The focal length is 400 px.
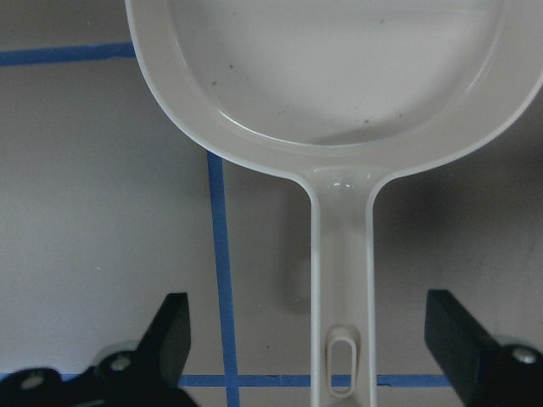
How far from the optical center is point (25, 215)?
0.279 metres

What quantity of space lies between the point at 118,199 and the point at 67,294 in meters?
0.083

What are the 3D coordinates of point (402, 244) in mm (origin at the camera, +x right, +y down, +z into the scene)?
(83, 28, 267)

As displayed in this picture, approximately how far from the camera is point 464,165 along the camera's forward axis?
10.02 inches

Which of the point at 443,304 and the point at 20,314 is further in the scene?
the point at 20,314

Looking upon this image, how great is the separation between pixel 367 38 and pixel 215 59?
0.094m

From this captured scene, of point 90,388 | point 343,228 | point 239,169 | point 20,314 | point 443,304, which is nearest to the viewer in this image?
point 90,388

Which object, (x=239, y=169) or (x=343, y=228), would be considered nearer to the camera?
(x=343, y=228)

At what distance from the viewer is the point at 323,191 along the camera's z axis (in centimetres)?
19.5

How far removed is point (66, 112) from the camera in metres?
0.264

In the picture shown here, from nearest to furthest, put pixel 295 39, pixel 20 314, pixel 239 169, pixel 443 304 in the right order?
pixel 443 304 < pixel 295 39 < pixel 239 169 < pixel 20 314

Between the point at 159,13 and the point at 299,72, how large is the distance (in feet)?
0.294

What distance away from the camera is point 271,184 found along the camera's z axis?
0.869 ft

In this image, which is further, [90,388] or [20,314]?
[20,314]

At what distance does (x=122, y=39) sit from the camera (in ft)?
0.830

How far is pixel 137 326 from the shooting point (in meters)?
0.290

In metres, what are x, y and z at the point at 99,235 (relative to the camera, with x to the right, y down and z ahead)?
(-0.126, 0.023, 0.279)

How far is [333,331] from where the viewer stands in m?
0.197

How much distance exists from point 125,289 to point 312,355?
0.157m

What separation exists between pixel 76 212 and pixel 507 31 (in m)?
0.295

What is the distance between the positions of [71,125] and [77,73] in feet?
0.112

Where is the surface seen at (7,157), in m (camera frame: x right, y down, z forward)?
(-0.187, -0.031, 0.272)

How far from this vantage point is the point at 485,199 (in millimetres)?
258
